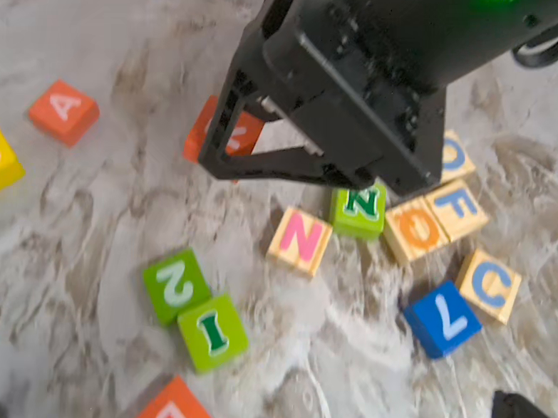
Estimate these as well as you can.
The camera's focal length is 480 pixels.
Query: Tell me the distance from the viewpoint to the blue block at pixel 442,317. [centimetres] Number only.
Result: 26.3
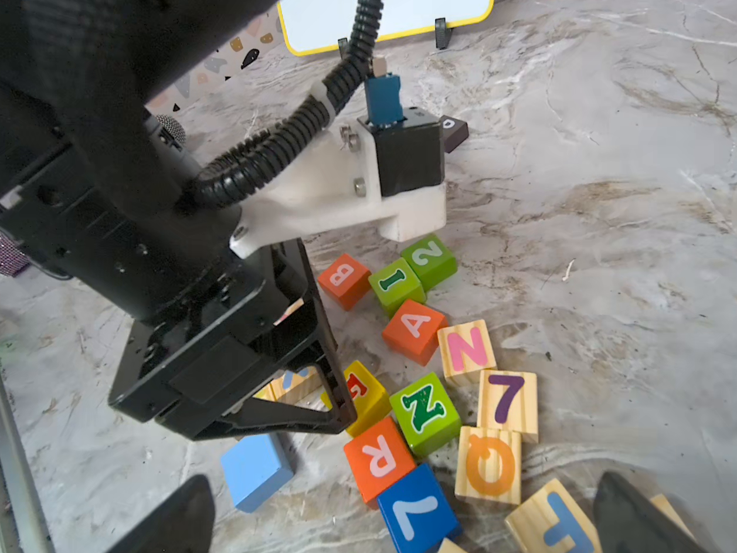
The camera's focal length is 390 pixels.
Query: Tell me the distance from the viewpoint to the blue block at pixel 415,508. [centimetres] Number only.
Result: 18.1
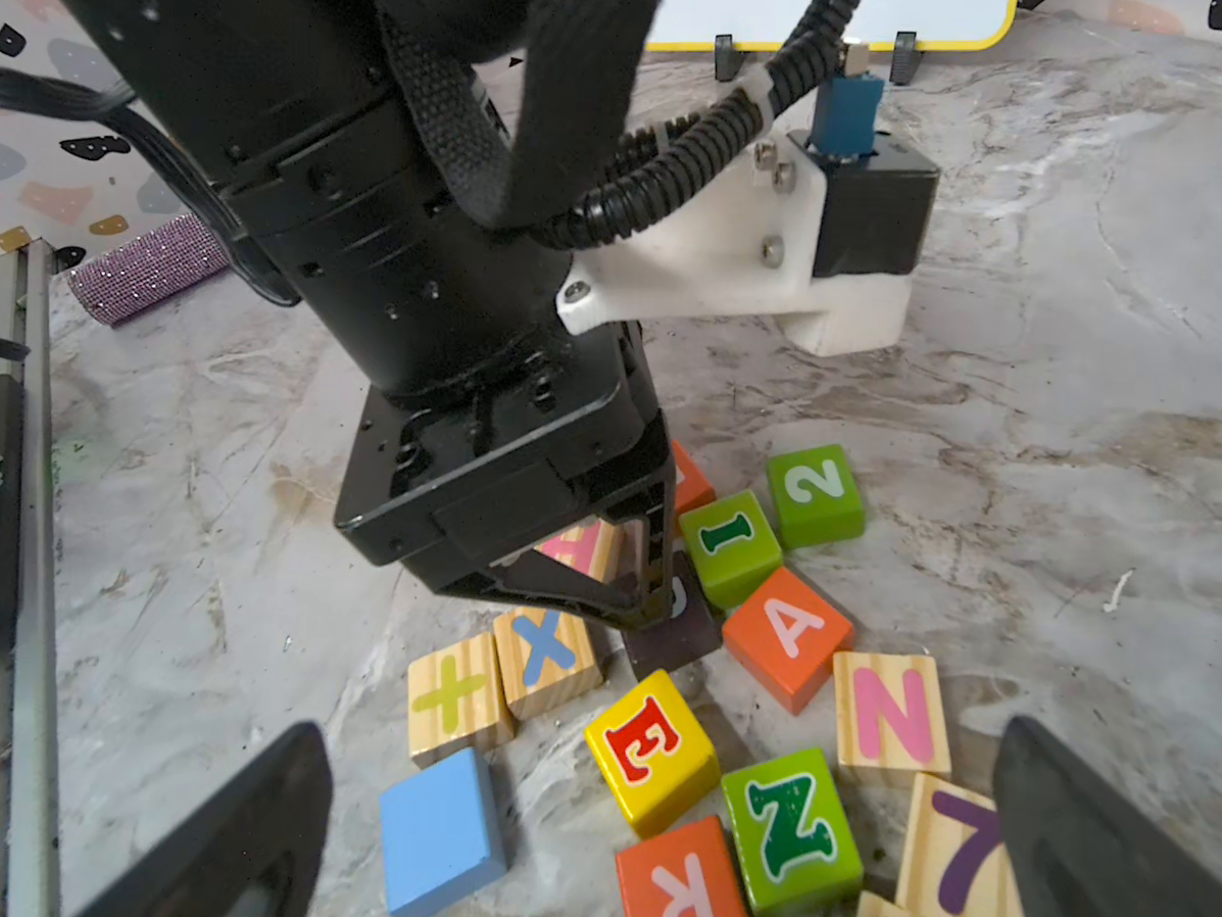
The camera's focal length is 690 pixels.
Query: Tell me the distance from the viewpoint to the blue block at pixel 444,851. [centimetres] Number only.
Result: 18.8
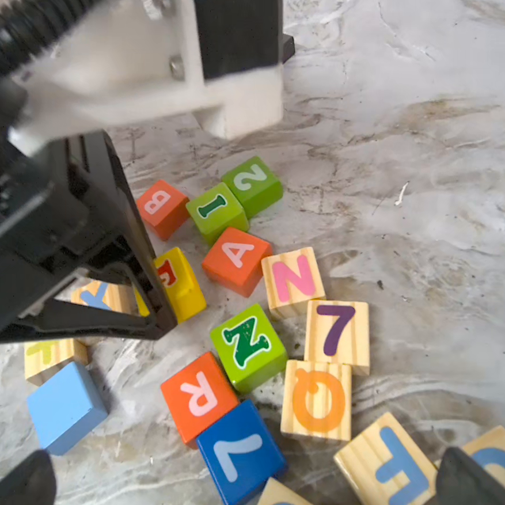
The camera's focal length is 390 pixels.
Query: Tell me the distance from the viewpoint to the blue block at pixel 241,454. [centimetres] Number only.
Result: 16.3
